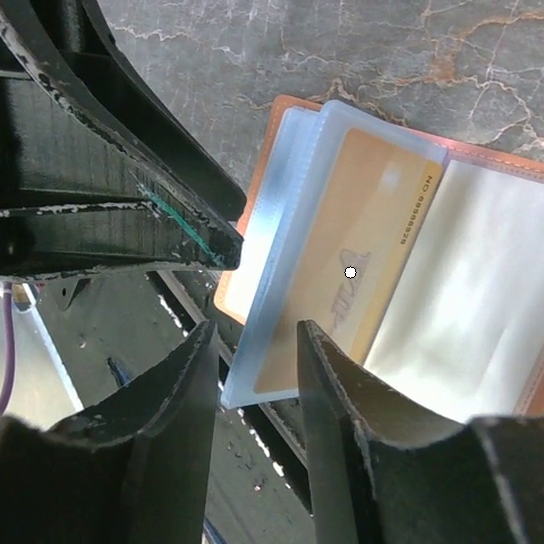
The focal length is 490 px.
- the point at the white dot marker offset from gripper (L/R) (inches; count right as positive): 1.2
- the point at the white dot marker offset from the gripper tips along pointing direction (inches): 0.9
